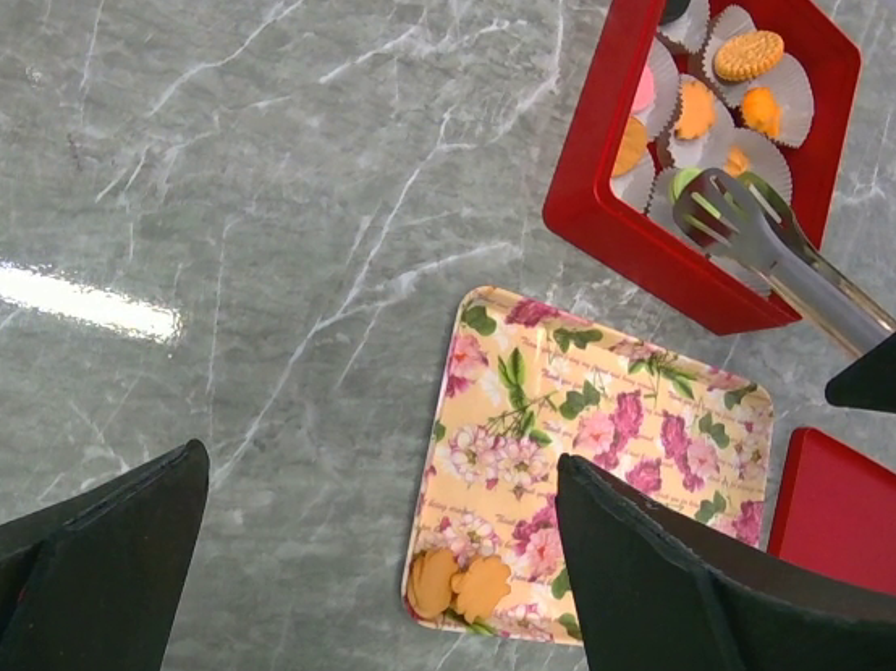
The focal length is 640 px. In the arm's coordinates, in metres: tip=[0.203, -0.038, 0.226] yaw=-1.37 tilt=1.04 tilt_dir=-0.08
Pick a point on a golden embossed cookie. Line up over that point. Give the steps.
Golden embossed cookie: pixel (636, 135)
Spot straight below the gripper: (226, 452)
Offset right in the picture ≈ 0.264 m
Offset up in the picture ≈ 0.225 m
Picture right, in the arm's axes = (cos(yaw), sin(yaw)) = (cos(-1.37), sin(-1.37)) = (0.199, -0.980)
Picture up, in the arm's axes = (-sin(yaw), cos(yaw)) = (0.980, 0.199)
Move = offset right * picture right + offset up * picture up = 0.264 * (0.199, -0.980) + 0.225 * (0.980, 0.199) = (0.273, -0.214) m
New position = tip + move = (0.203, -0.038) + (0.273, -0.214) = (0.476, -0.252) m
Length of the move = sqrt(0.273^2 + (-0.214)^2) = 0.347 m
Lined up already (within 0.02 m)? 0.347 >= 0.02, so no
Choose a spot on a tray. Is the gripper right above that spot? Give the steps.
Tray: pixel (545, 384)
Spot straight below the gripper: (226, 452)
Offset right in the picture ≈ 0.208 m
Offset up in the picture ≈ 0.049 m
Picture right, in the arm's axes = (cos(yaw), sin(yaw)) = (cos(-1.37), sin(-1.37)) = (0.199, -0.980)
Picture up, in the arm's axes = (-sin(yaw), cos(yaw)) = (0.980, 0.199)
Move = offset right * picture right + offset up * picture up = 0.208 * (0.199, -0.980) + 0.049 * (0.980, 0.199) = (0.089, -0.194) m
New position = tip + move = (0.203, -0.038) + (0.089, -0.194) = (0.292, -0.232) m
Length of the move = sqrt(0.089^2 + (-0.194)^2) = 0.213 m
Lined up (within 0.02 m)? 0.213 >= 0.02, so no
